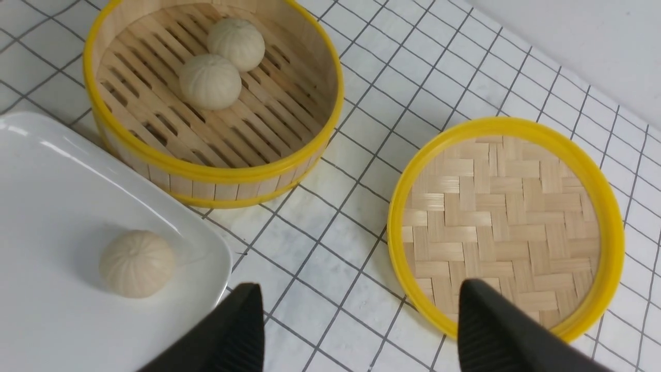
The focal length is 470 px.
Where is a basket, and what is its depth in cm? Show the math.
Location: (225, 156)
Edges: (91, 103), (341, 103)
Span in the image = 341 - 91 = 250 px
True span: about 20.4 cm
Depth = focal length * true span / span in the image = 470 * 20.4 / 250 = 38.4 cm
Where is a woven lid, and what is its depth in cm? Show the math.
Location: (501, 226)
Edges: (402, 222), (599, 237)
Span in the image = sqrt((599 - 402)^2 + (237 - 222)^2) = 198 px
True span: about 19.0 cm
Depth = focal length * true span / span in the image = 470 * 19.0 / 198 = 45.1 cm
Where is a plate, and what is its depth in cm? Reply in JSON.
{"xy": [76, 199], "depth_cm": 38.6}
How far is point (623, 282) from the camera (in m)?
0.50
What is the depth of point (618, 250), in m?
0.44
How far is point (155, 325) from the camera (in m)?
0.36
